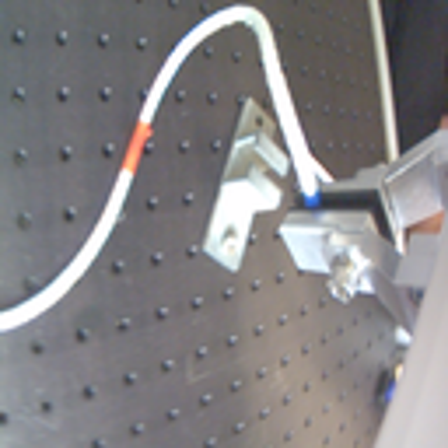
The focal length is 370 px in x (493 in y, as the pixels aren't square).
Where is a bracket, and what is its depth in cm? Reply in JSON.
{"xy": [246, 176], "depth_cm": 22.5}
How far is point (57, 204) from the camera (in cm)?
18.2
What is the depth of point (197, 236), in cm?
23.3
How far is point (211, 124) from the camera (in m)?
0.241
